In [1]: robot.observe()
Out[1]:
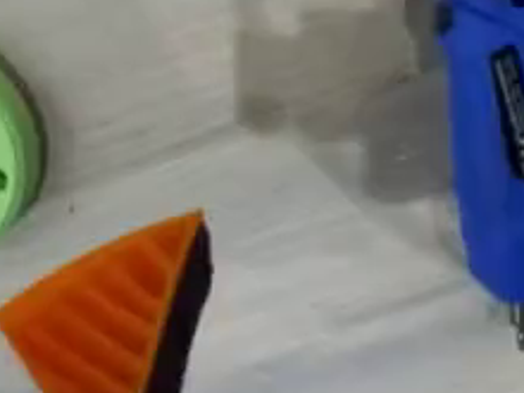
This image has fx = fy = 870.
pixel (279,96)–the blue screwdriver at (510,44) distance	0.095 meters
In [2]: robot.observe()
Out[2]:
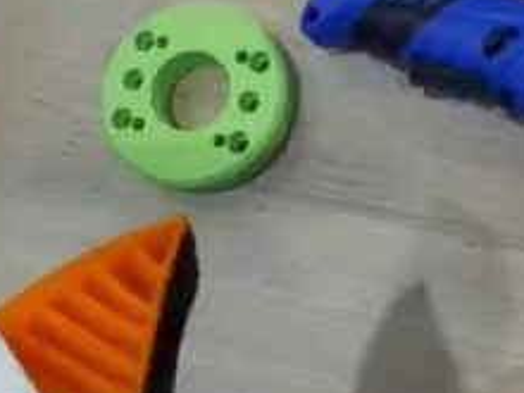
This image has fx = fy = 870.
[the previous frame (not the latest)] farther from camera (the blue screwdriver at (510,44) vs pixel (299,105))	pixel (299,105)
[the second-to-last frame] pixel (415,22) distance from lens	0.313 meters
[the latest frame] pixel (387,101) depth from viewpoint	0.404 meters
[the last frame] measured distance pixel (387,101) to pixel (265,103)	0.057 meters
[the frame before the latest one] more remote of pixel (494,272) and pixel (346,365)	pixel (346,365)
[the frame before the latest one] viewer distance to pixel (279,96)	0.330 meters
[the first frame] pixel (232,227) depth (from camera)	0.352 meters
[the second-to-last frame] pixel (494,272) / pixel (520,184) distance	0.036 meters
